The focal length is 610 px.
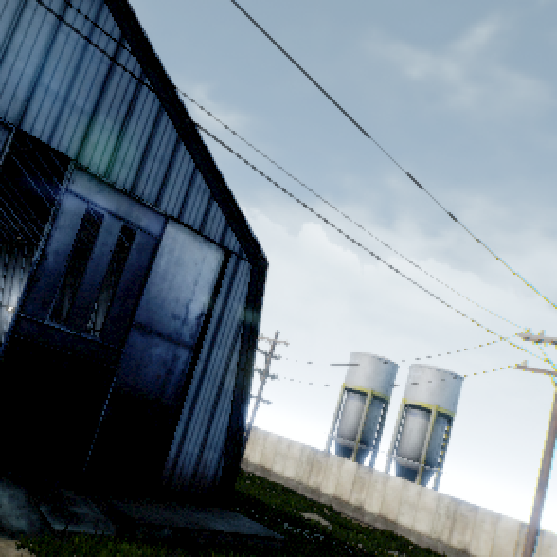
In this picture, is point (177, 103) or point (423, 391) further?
point (423, 391)

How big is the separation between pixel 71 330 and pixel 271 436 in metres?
33.3

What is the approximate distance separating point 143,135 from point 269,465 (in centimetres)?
3493

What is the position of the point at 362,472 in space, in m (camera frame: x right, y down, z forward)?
(5.68, 13.95, 45.39)

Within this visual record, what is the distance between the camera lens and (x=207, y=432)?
2600 centimetres

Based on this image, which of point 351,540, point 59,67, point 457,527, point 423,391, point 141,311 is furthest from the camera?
point 423,391

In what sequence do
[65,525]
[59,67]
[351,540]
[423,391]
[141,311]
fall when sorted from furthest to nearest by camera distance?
[423,391], [351,540], [141,311], [59,67], [65,525]

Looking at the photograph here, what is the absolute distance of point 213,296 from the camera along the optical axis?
83.1 ft

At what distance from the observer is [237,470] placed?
27127 mm

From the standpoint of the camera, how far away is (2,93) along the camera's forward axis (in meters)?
17.8

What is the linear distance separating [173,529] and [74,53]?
1643cm

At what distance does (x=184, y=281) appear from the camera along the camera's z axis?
24269mm

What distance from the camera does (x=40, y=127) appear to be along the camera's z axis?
1886 cm

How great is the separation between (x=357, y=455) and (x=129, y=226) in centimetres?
3818

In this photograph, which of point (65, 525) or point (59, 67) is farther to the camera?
point (59, 67)

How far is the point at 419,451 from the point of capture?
5027cm

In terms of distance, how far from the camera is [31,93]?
60.7 feet

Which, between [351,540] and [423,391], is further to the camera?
[423,391]

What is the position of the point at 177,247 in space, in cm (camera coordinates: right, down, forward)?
(-415, -125, 2380)

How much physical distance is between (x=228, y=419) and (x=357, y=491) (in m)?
21.7

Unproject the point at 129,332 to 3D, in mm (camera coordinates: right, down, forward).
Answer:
(-5642, 2014, 22071)

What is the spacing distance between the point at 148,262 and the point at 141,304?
5.32ft

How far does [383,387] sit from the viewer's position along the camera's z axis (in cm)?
5456
